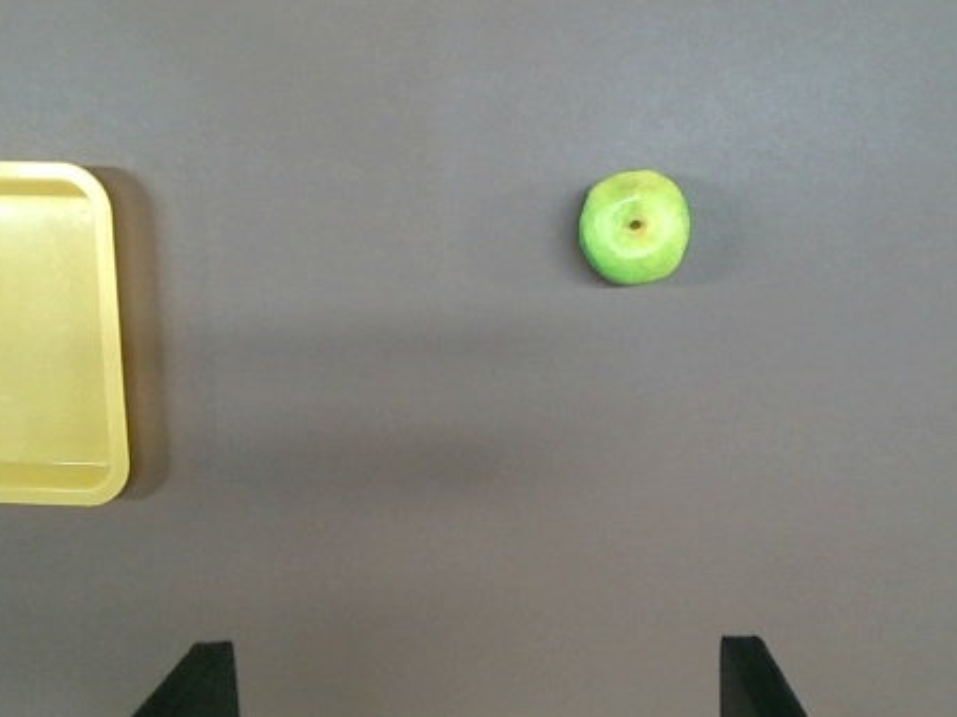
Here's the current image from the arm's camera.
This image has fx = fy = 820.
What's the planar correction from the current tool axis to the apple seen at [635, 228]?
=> Right by 8.1 cm and up by 9.9 cm
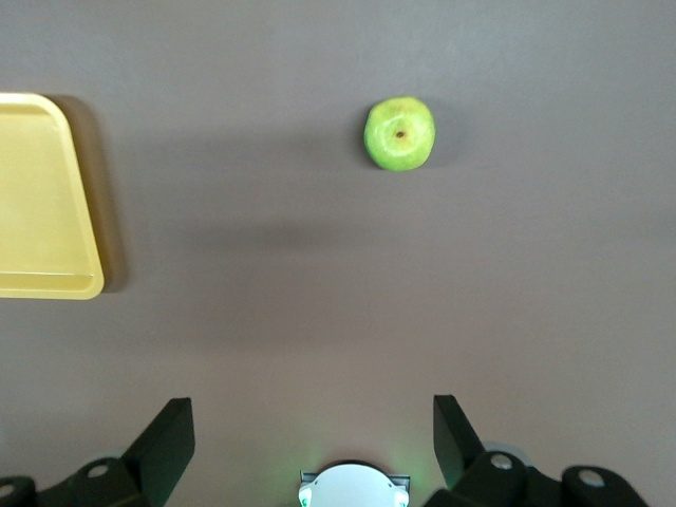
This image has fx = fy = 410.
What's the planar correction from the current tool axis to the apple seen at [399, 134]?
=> Right by 7.4 cm and up by 15.2 cm
